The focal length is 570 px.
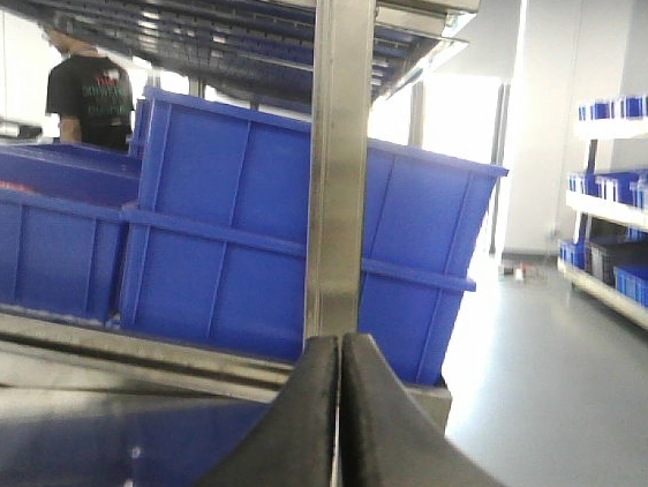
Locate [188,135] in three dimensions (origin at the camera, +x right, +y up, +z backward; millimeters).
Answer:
(-174, 140, -741)

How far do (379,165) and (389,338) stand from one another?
241 millimetres

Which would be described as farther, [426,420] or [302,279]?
[302,279]

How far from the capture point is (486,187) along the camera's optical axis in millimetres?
738

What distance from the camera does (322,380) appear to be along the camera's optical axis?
0.096 metres

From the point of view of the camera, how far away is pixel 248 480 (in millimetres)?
68

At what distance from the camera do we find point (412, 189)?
74.6 centimetres

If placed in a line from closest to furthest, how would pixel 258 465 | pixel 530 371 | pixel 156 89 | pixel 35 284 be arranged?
pixel 258 465
pixel 156 89
pixel 35 284
pixel 530 371

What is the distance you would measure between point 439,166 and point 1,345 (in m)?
0.591

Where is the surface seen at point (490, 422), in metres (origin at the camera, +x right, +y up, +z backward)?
(0.771, -0.829, -2.639)

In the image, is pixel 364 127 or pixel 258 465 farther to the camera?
pixel 364 127

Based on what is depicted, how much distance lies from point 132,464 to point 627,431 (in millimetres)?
2670

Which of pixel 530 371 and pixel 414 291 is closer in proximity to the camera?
pixel 414 291

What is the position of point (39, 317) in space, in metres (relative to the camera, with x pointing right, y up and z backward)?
(-0.365, -0.096, -0.751)

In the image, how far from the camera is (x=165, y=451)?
0.585 m

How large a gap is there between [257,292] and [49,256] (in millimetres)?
301

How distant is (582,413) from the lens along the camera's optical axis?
275.6 cm

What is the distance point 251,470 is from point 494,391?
10.201 feet

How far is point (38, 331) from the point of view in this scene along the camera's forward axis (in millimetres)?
738

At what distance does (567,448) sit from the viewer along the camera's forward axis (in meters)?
2.451

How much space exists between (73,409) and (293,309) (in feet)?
0.936

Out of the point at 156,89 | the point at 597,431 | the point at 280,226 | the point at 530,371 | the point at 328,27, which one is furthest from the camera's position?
the point at 530,371

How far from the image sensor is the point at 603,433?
8.468ft
